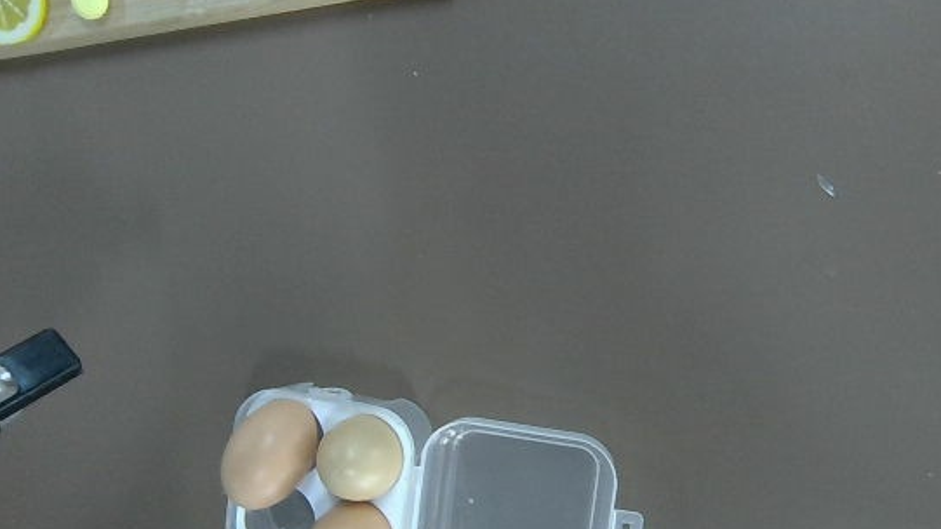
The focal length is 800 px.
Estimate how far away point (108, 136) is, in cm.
47.2
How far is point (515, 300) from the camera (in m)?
0.43
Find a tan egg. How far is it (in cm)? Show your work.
Pixel: (270, 448)
Endpoints: (227, 495), (310, 413)
Apparent size = sqrt((310 - 227)^2 + (495 - 413)^2) = 117 px
Actual size ≈ 5.7 cm
Distance from the camera = focal length * actual size / apparent size = 800 * 5.7 / 117 = 39.0 cm
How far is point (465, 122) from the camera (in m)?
0.43
